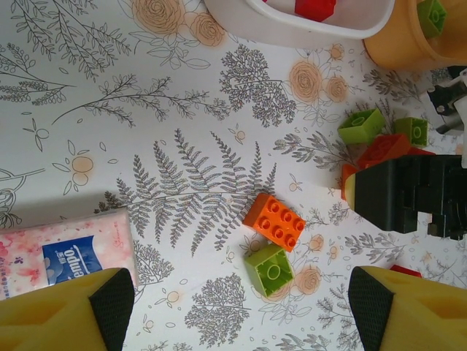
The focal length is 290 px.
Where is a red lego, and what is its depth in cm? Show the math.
Location: (309, 11)
Edges: (295, 10), (333, 10)
Apparent span = 333 - 295 = 38 px
Physical span ≈ 3.5 cm
Depth = focal length · physical span / apparent span = 290 · 3.5 / 38 = 26.7 cm
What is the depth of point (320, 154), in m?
0.290
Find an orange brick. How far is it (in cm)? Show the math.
Location: (270, 217)
Edges: (252, 206), (299, 235)
Apparent span = √((299 - 252)² + (235 - 206)²) = 55 px
Physical span ≈ 5.0 cm
Depth = focal length · physical span / apparent span = 290 · 5.0 / 55 = 26.4 cm
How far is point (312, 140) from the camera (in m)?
0.285
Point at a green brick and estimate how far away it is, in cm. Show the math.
Location: (412, 127)
Edges: (395, 131), (427, 131)
Apparent span = 427 - 395 = 32 px
Physical span ≈ 3.7 cm
Depth = focal length · physical span / apparent span = 290 · 3.7 / 32 = 33.5 cm
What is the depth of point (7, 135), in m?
0.176
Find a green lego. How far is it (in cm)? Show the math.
Location: (268, 266)
Edges: (258, 251), (280, 287)
Apparent span = √((280 - 258)² + (287 - 251)²) = 42 px
Physical span ≈ 3.5 cm
Depth = focal length · physical span / apparent span = 290 · 3.5 / 42 = 24.2 cm
